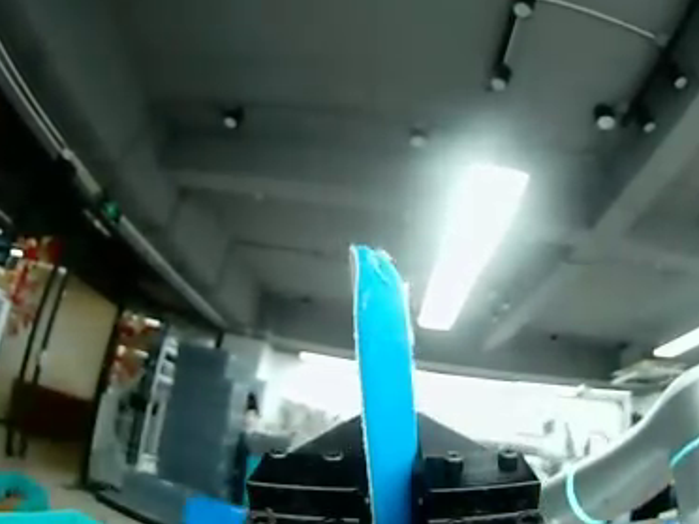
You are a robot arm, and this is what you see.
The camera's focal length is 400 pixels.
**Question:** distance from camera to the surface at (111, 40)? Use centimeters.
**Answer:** Approximately 222.5 cm.

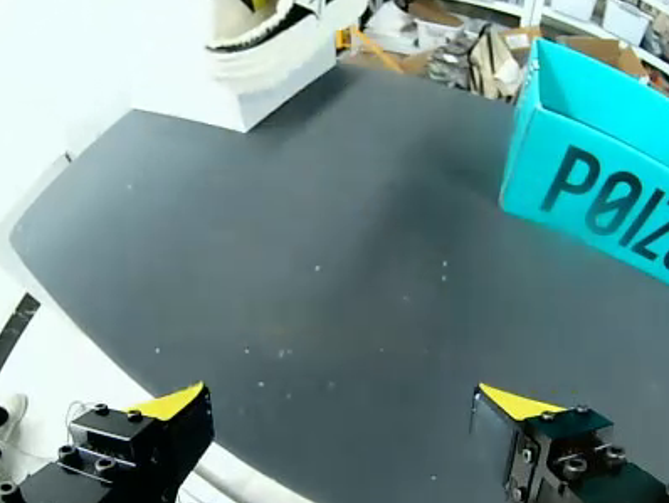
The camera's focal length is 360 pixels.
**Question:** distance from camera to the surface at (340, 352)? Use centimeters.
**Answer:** Approximately 32.3 cm.

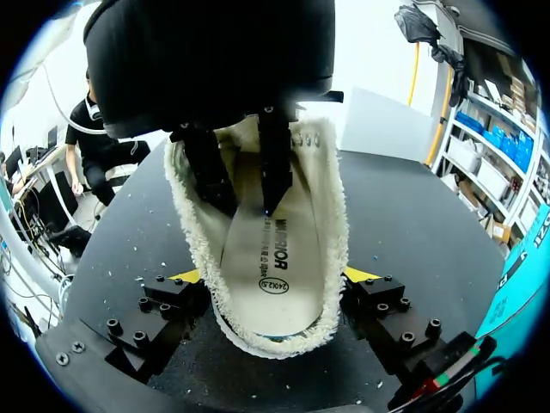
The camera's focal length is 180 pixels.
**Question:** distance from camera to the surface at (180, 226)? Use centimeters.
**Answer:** Approximately 15.7 cm.

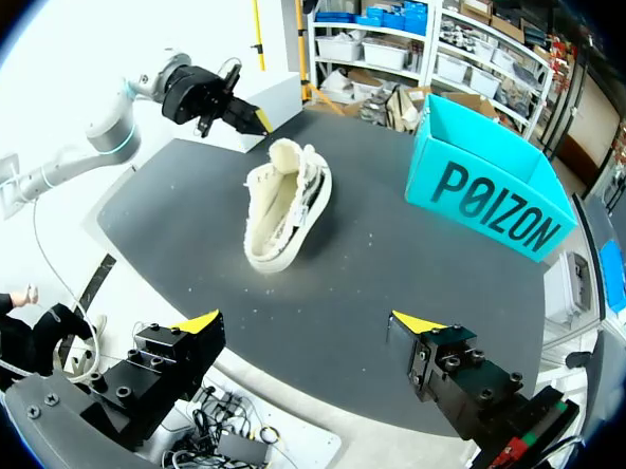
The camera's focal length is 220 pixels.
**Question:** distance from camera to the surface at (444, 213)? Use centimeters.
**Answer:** Approximately 39.4 cm.

